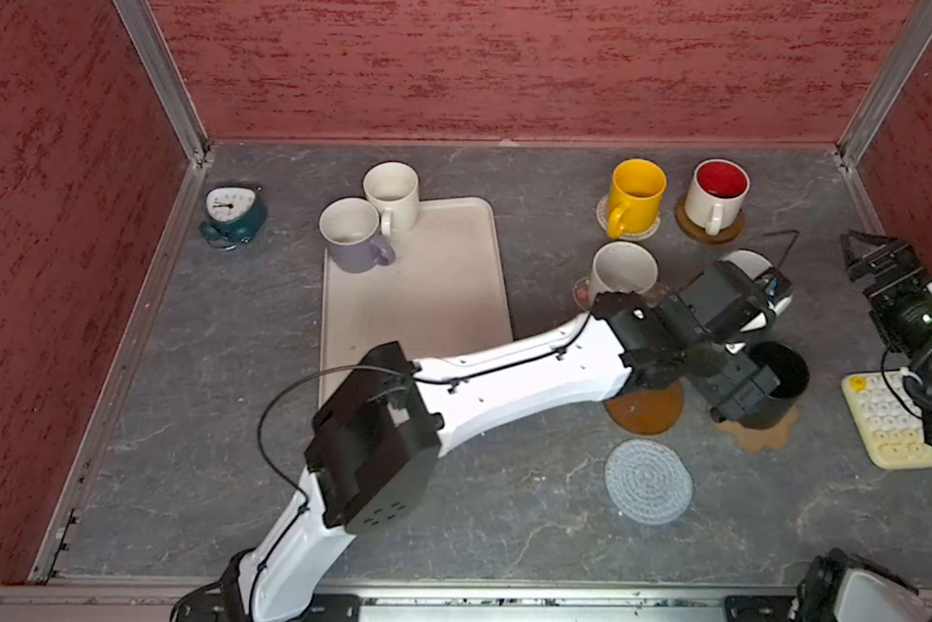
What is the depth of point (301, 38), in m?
1.10
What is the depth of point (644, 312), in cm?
61.3
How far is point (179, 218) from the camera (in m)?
1.20
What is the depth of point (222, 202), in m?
1.10
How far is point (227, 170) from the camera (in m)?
1.22
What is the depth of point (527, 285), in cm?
105.7
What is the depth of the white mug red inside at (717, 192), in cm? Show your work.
Edge pixels: (705, 228), (729, 157)
Real span ≈ 12.3 cm
Apparent span = √((729 - 705)² + (228 - 157)²) = 75 px
Focal length ≈ 690 px
Depth = focal length × real span / apparent span = 690 × 12.3 / 75 = 113.2 cm
